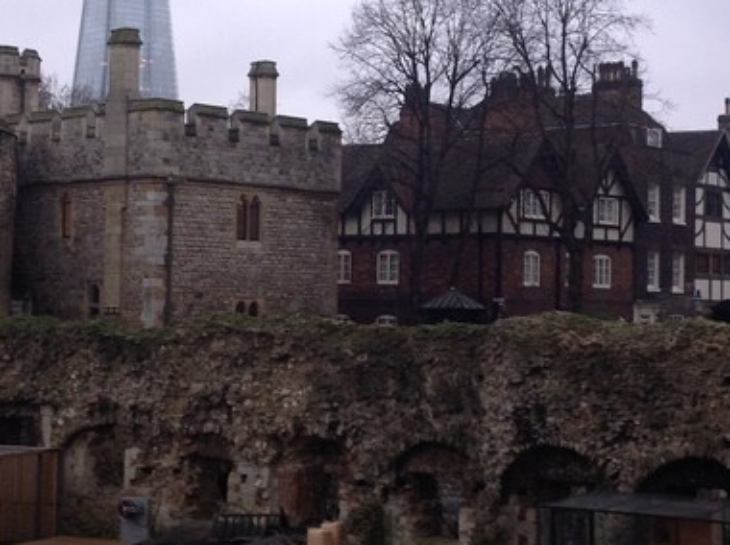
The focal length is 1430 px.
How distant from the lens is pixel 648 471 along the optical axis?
68.2 ft

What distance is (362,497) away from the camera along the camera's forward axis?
23.4 meters

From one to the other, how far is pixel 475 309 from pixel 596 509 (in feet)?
54.3

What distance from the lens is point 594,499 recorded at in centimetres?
1935

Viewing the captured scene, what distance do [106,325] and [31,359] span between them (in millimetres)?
1587

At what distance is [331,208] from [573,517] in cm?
1809

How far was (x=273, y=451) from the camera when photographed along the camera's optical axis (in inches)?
969

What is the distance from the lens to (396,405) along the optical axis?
921 inches

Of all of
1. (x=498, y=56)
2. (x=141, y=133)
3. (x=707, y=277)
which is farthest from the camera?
(x=707, y=277)

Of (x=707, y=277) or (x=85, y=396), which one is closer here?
(x=85, y=396)

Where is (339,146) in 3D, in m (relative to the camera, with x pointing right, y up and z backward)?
(-0.65, 3.16, -35.81)

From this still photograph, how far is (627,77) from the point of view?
45.1 m

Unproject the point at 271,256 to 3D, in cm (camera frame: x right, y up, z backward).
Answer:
(-222, 40, -3432)

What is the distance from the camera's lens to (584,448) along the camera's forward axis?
2128cm

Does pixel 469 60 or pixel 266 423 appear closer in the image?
pixel 266 423

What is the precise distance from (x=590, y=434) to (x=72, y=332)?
10.3 m

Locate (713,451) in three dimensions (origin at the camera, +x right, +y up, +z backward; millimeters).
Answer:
(4932, -2533, -20338)

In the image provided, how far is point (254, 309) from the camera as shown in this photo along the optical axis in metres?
33.6

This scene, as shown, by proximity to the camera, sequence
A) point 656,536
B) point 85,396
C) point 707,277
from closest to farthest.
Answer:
point 656,536, point 85,396, point 707,277

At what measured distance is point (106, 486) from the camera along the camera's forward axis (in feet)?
86.8

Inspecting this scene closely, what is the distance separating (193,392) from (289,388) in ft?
6.46

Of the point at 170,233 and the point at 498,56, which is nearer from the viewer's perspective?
the point at 170,233

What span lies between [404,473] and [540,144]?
67.9ft
